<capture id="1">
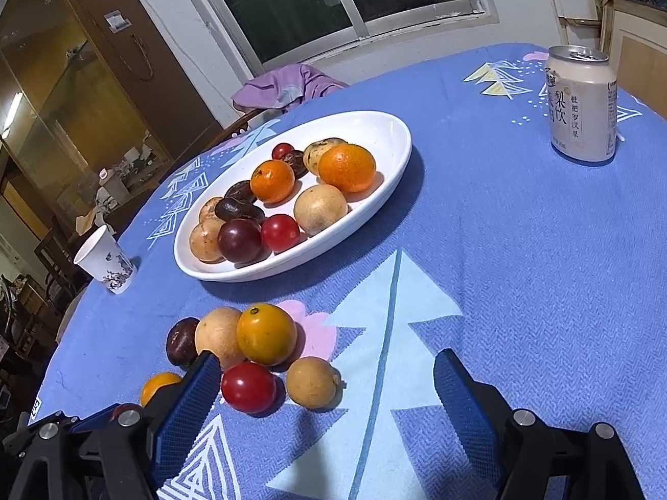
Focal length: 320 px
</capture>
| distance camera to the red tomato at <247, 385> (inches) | 6.4 |
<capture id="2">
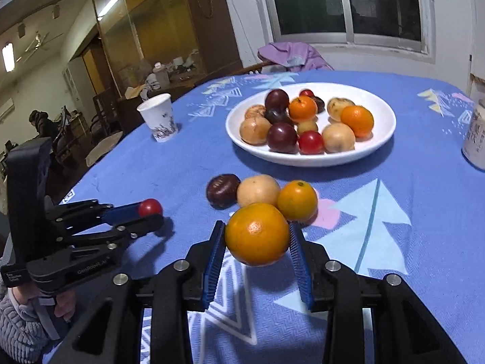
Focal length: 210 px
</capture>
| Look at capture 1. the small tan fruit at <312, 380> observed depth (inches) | 6.0 |
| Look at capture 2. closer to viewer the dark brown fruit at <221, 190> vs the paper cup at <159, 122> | dark brown fruit |
